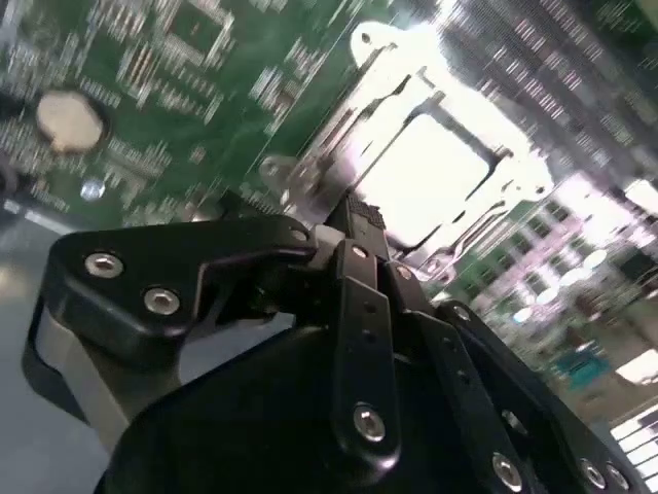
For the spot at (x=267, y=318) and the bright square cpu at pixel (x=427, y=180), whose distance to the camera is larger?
The bright square cpu at pixel (x=427, y=180)
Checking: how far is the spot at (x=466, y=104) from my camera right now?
14.6 cm
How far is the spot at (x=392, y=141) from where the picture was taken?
14.7 cm
